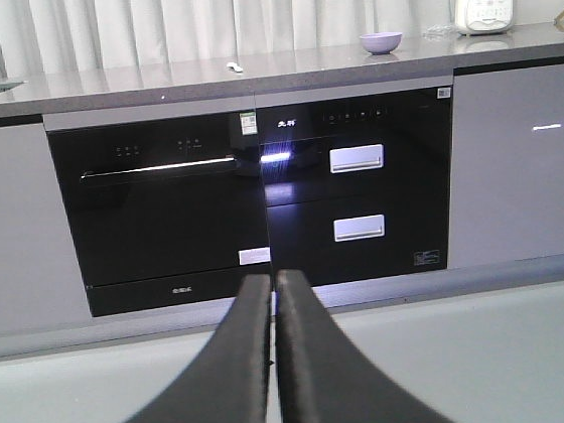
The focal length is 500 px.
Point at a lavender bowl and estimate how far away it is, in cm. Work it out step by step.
Position in the image: (380, 42)
Edges: (361, 43), (399, 43)
Apparent span = 399 − 361 = 38 px
Actual span ≈ 11.8 cm
Distance from the camera = focal length × actual span ÷ apparent span = 500 × 11.8 ÷ 38 = 155.3 cm
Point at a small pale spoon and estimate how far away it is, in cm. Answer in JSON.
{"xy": [234, 66], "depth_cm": 158.9}
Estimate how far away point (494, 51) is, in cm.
143.9
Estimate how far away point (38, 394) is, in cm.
145.9
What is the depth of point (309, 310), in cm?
9.6
